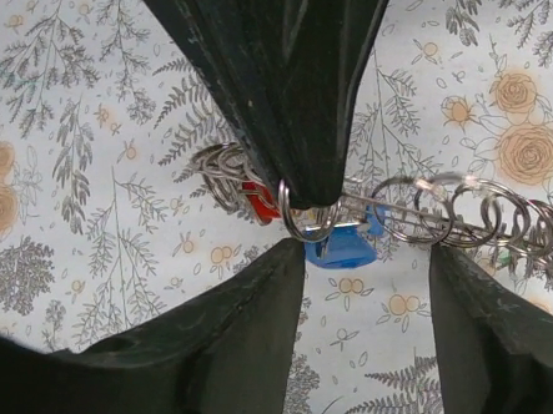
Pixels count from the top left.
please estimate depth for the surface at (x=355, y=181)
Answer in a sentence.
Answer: The surface at (x=355, y=181) sits about 14.0 inches away.
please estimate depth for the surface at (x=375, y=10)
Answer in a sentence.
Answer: The surface at (x=375, y=10) sits about 5.1 inches away.
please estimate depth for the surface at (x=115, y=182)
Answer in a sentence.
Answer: The surface at (x=115, y=182) sits about 17.1 inches away.
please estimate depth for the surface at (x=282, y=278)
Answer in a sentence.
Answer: The surface at (x=282, y=278) sits about 4.8 inches away.
